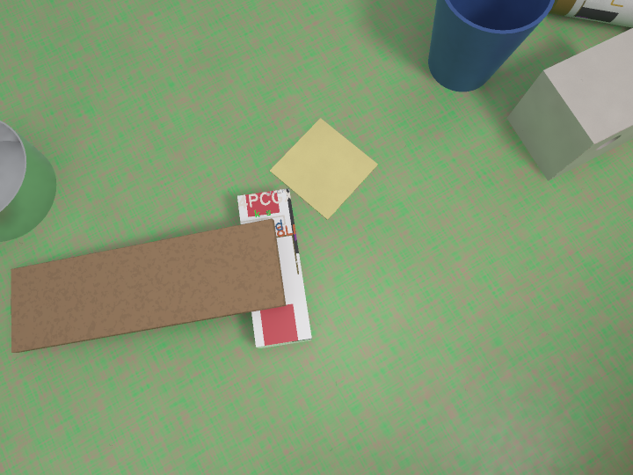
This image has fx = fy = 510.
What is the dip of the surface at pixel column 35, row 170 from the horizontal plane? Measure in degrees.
89°

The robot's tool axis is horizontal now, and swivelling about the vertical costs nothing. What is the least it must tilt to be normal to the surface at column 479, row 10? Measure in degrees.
7°

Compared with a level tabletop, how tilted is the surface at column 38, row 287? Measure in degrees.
8°

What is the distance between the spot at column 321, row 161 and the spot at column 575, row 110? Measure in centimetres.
20.5 cm

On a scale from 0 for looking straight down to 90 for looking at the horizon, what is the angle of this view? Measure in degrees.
14°

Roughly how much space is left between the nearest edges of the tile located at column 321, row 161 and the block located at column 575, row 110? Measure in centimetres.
12.8 cm

